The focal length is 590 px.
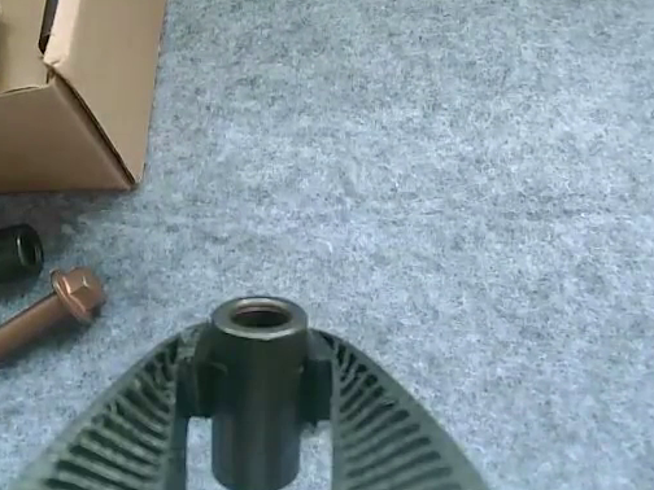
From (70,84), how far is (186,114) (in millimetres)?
85

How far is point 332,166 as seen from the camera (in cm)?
22.6

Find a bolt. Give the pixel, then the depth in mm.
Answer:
[9, 338], 192 mm

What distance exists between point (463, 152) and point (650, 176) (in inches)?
2.58

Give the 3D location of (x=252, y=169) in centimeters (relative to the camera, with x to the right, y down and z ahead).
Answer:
(-2.9, -3.0, 22.9)

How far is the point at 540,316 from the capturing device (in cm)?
19.8

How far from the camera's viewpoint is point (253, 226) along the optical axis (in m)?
0.220

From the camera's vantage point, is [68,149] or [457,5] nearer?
[68,149]

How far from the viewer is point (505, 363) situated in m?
0.193

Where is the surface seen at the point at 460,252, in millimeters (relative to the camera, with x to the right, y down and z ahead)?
(47, 2, 209)

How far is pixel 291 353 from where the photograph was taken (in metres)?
0.107

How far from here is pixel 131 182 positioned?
21.6cm

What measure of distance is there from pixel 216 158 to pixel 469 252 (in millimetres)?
102

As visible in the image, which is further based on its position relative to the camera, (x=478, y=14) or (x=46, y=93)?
(x=478, y=14)

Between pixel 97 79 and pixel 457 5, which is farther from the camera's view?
pixel 457 5

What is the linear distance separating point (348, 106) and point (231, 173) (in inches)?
2.12

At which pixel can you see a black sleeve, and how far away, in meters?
(252, 405), 0.107 meters

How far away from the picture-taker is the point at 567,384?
18.8 centimetres

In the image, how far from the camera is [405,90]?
237 mm
